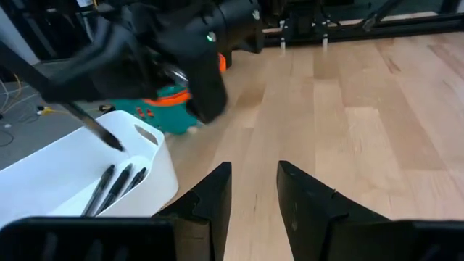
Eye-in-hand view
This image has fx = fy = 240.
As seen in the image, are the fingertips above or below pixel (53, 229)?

Above

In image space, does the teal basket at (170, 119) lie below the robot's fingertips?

No

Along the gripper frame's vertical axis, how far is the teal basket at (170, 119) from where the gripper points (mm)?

Down: 52 mm

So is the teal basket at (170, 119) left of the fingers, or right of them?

Left

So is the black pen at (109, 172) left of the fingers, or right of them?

Left

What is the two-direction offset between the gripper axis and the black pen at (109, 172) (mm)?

Left: 195 mm, then down: 117 mm

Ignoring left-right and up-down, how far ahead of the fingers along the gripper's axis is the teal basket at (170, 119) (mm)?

264 mm

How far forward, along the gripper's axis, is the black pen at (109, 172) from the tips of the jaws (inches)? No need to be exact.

8 in

